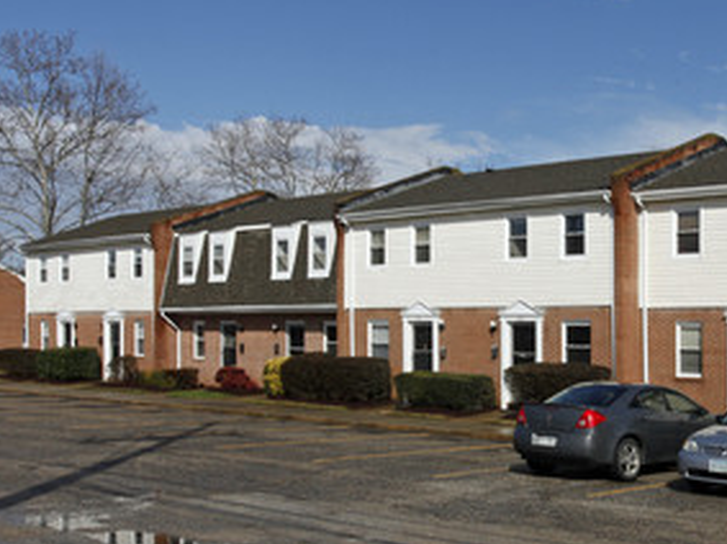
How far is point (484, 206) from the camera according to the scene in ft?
102

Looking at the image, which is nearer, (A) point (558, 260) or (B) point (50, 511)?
(B) point (50, 511)

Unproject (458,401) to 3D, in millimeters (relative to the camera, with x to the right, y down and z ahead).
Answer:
(2396, 3243, 29165)

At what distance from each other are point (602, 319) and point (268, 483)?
13906 mm

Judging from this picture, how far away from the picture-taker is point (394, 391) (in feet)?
108

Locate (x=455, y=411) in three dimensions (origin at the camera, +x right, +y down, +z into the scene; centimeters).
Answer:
(234, 351, 2924)

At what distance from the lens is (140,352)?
45.3m

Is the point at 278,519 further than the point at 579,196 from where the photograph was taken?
No

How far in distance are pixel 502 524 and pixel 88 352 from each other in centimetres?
3458

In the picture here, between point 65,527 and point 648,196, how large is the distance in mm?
18234

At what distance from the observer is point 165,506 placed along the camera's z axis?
14.3 meters

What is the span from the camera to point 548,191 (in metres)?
30.0

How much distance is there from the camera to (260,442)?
22.3 meters

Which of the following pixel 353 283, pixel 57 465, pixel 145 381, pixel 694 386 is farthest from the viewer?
pixel 145 381

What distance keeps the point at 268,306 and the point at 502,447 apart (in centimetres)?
1721

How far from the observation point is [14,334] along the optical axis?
70.9 meters

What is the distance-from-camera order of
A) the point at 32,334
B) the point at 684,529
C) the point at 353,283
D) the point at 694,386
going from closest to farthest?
the point at 684,529 < the point at 694,386 < the point at 353,283 < the point at 32,334

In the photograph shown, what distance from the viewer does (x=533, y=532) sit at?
12.6 metres

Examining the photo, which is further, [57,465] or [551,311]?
[551,311]

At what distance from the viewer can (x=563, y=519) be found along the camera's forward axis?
13476 millimetres

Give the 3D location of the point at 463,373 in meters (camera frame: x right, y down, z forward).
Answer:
(2.70, 2.71, 31.13)

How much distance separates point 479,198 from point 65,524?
20226mm

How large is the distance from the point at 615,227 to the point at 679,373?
12.6ft
